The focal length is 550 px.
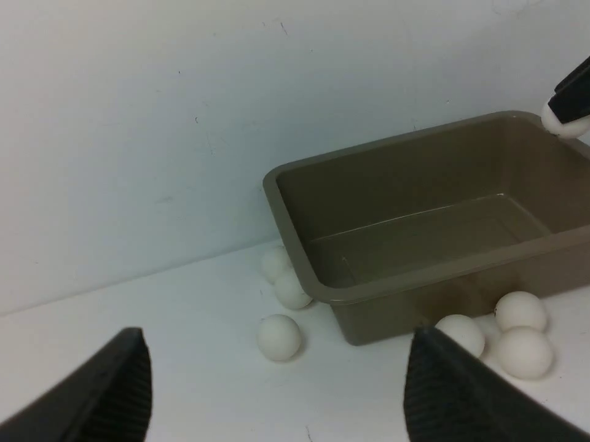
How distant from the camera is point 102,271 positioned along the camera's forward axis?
0.634 m

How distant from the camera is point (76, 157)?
1.794 ft

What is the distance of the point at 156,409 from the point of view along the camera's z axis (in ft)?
1.605

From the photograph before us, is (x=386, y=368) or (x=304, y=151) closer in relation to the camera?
(x=386, y=368)

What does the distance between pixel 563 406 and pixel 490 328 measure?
8.7 cm

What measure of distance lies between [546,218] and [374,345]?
0.821ft

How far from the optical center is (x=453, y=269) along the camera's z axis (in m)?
0.445

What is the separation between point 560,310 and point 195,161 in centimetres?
39.0

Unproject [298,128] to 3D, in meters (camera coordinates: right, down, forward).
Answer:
(0.004, -0.100, 0.601)

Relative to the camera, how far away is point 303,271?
45.8cm

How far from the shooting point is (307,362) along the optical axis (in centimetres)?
51.2

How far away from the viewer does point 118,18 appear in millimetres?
488

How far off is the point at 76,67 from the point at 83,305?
27.1 centimetres

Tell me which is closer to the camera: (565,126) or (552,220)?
(565,126)

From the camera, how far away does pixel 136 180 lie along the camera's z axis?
0.580 m

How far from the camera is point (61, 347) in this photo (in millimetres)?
573

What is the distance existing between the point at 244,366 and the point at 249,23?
12.76 inches

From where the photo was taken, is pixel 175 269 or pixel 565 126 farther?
pixel 175 269

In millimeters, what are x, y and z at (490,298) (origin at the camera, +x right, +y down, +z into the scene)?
(173, 69, 503)

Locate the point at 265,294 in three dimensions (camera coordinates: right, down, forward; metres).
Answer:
(-0.032, 0.081, 0.601)

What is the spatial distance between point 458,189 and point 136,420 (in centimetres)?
60.9
